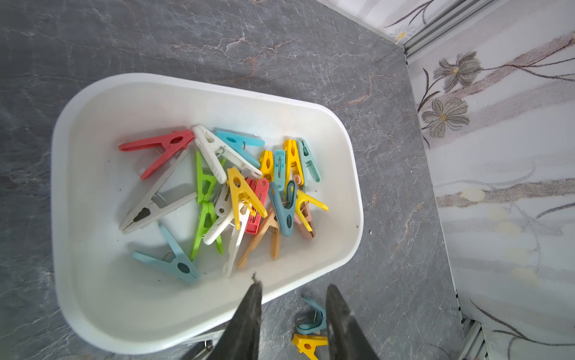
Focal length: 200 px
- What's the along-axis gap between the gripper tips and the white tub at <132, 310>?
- 2.2 centimetres.
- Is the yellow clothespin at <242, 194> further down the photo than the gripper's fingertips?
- No.
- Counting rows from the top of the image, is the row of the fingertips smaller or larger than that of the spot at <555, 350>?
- Smaller.
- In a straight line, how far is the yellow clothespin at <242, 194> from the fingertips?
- 11.1 centimetres.
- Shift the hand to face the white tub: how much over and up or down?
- Left 10.9 centimetres; down 5.0 centimetres.
